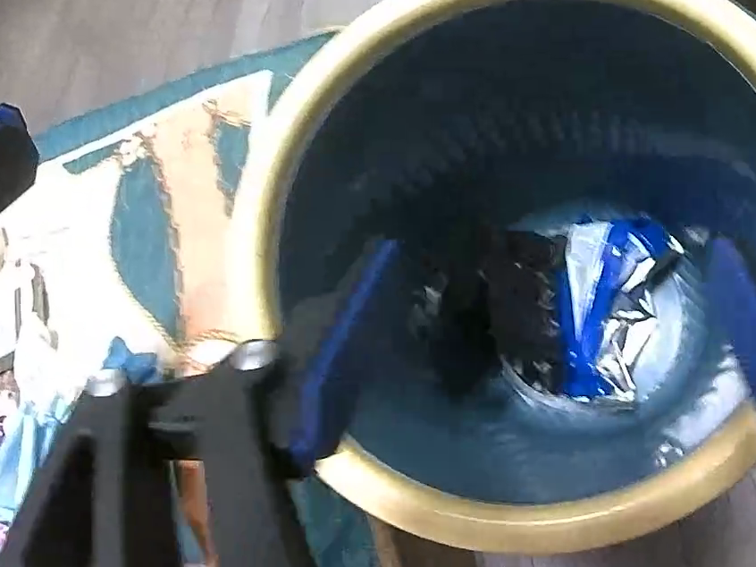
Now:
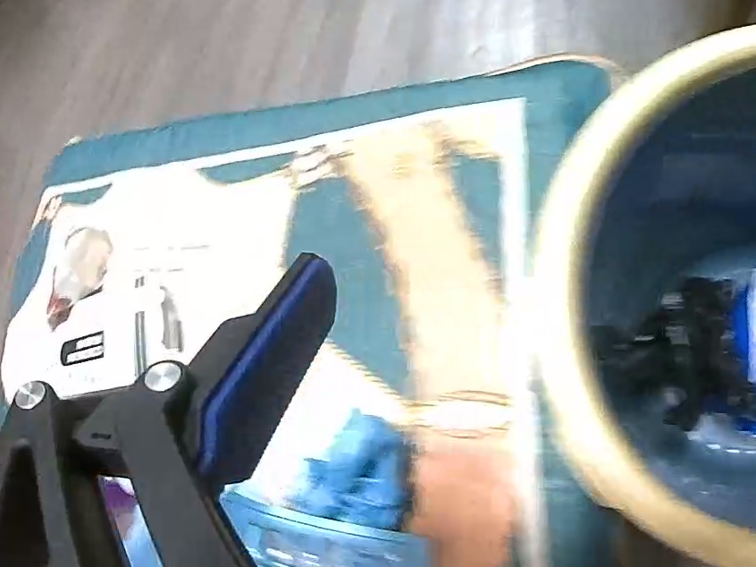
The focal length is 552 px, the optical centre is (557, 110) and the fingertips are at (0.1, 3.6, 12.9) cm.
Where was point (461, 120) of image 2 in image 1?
[228, 94]
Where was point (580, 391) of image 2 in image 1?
[260, 333]
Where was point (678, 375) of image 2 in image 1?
[479, 340]
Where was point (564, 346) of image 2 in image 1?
[251, 292]
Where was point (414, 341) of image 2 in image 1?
[183, 290]
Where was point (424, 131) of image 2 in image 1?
[203, 107]
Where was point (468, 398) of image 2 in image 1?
[214, 337]
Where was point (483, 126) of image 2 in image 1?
[242, 97]
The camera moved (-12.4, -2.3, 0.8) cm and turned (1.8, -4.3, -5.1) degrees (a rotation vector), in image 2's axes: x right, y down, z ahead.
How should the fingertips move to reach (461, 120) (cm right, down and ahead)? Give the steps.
Match in image 1: (228, 94)
Lens distortion: too large to triangulate
Depth ~ 30.2 cm
Right of the camera = (x - centre x) * depth / focal length = (461 - 557) * 30.2 / 552 = -5.3 cm
Down from the camera = (y - centre y) * depth / focal length = (120 - 110) * 30.2 / 552 = 0.5 cm
Offset = (right, down, depth) - fingertips = (-5.3, 0.5, 30.2) - (0.1, 3.6, 12.9) = (-5.4, -3.1, 17.3) cm
If I closed now, would that point be between the fingertips? no
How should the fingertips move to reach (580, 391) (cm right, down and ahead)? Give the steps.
Match in image 1: (260, 333)
Lens distortion: too large to triangulate
Depth ~ 18.7 cm
Right of the camera ~ 0.9 cm
Down from the camera ~ 10.5 cm
Offset = (right, down, depth) - fingertips = (0.9, 10.5, 18.7) - (0.1, 3.6, 12.9) = (0.8, 6.9, 5.8) cm
If I closed now, would that point be between the fingertips? no
